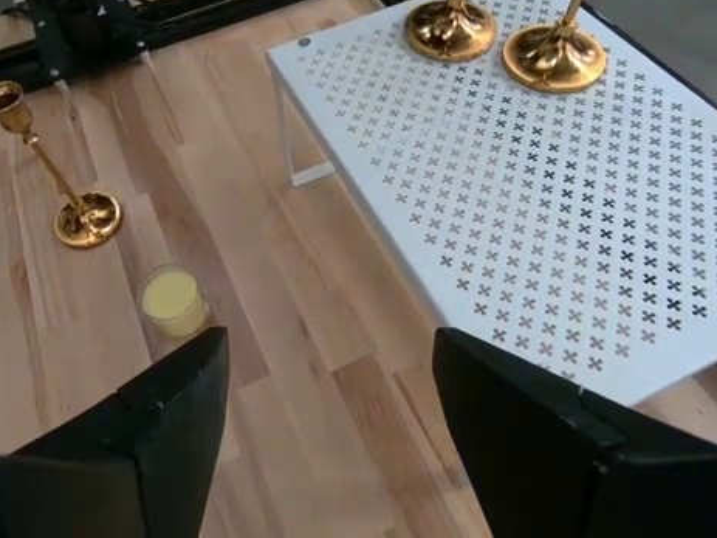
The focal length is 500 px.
### Which horizontal direction in the frame leads the yellow candle at <175, 306> to the brass candle stick holder at <553, 56>? Return JSON.
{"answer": "right"}

### For the gripper to reach the brass candle stick holder at <553, 56>, is the correct image-space direction down or up? Return JSON.
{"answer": "up"}

### which way does the yellow candle at <175, 306> move in the image to get to the brass candle stick holder at <553, 56>, up or down? Return JSON.
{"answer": "up"}

### Is a 49 cm forward movement of the gripper going to undershoot the brass candle stick holder at <553, 56> with the fingertips? Return JSON.
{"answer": false}

### Is it true that advancing the gripper 50 cm would make its fingertips undershoot the yellow candle at <175, 306>? Return JSON.
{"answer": false}

